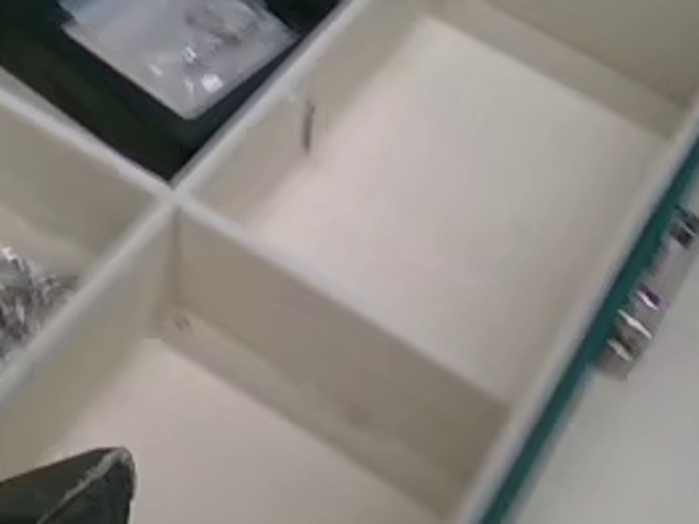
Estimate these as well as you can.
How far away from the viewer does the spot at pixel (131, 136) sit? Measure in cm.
24.3 centimeters
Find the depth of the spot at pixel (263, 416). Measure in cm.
22.4 centimeters
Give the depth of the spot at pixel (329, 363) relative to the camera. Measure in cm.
21.4 centimeters
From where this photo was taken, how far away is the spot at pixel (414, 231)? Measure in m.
0.262 meters
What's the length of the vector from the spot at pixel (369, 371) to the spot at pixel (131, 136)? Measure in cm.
8.2 centimeters
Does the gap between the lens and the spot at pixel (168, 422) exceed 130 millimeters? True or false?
true
